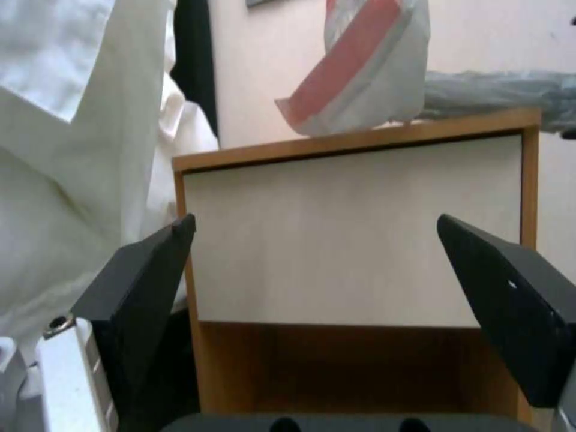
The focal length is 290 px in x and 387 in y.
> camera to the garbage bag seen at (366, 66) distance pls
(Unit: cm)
approx. 22.7 cm
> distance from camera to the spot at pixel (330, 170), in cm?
approx. 30.9 cm
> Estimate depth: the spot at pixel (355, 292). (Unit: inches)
approx. 12.9 in
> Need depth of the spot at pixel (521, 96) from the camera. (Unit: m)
approx. 0.291 m
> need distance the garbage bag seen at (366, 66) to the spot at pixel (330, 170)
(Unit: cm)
approx. 9.8 cm
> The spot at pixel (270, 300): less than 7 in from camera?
no
